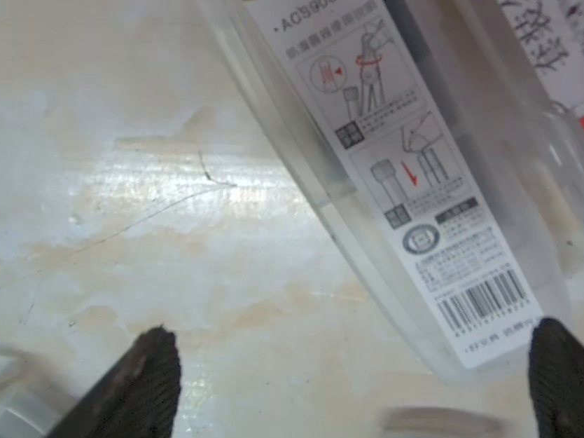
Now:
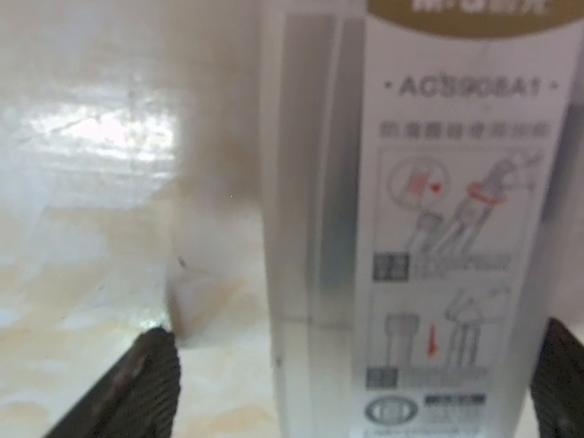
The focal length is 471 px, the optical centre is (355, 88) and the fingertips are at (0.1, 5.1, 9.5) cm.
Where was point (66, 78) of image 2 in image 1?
[130, 41]
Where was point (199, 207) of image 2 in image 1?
[219, 128]
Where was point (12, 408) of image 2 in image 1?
[90, 312]
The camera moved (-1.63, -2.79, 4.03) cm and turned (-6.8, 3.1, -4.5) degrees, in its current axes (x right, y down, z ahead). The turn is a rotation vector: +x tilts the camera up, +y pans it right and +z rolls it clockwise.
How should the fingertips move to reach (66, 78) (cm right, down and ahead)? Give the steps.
In image 1: (130, 41)
Lens distortion: small
Corrected for the turn = (130, 41) rotated by (6.8, -3.1, 4.5) degrees = (99, -38)
Shift in y = -38 - 78 = -116 px
Pixels from centre = -38 - 88 = -126 px
Depth = (focal length · move down - pixels from centre · move ahead) / shift = (471 · (-2.79) - (-126) · 4.03) / (-116) = (-1314.09 - (-507.78)) / (-116) = -806.31 / (-116) = 7.0 cm
Right of the camera = (x - centre x) · depth / focal length = (66 - 355) · 7.0 / 471 = -4.3 cm
Down from the camera = (y - centre y) · depth / focal length = (78 - 88) · 7.0 / 471 = -0.1 cm
Offset = (right, down, depth) - fingertips = (-4.3, -0.1, 7.0) - (0.1, 5.1, 9.5) = (-4.4, -5.2, -2.5) cm
Between the fingers? no
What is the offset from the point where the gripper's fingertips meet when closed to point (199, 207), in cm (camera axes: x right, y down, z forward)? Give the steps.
In image 1: (219, 128)
Lens distortion: small
Corrected for the turn = (219, 128) rotated by (6.8, -3.1, 4.5) degrees = (191, 60)
Shift in y = 60 - 207 = -147 px
Pixels from centre = 60 - 88 = -28 px
Depth = (focal length · move down - pixels from centre · move ahead) / shift = (471 · (-2.79) - (-28) · 4.03) / (-147) = (-1314.09 - (-112.84)) / (-147) = -1201.25 / (-147) = 8.2 cm
Right of the camera ≈ -2.7 cm
Down from the camera ≈ 1.9 cm
Offset = (right, down, depth) - fingertips = (-2.7, 1.9, 8.2) - (0.1, 5.1, 9.5) = (-2.8, -3.2, -1.3) cm
Between the fingers? no
